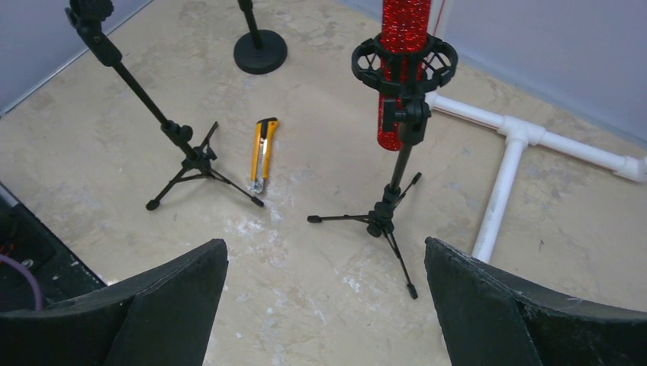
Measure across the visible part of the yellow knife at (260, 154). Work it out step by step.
Real span ≈ 13.6 cm
Opposite edges: (253, 192), (268, 118)
Apparent span = sqrt((268 - 253)^2 + (192 - 118)^2) = 76 px
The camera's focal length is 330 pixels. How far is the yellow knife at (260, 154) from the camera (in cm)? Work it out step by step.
Distance = focal length * real span / apparent span = 330 * 13.6 / 76 = 59.1 cm
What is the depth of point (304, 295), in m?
0.489
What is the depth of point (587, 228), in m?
0.510
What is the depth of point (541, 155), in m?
0.562
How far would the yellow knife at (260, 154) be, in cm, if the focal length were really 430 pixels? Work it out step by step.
Distance = focal length * real span / apparent span = 430 * 13.6 / 76 = 76.9 cm
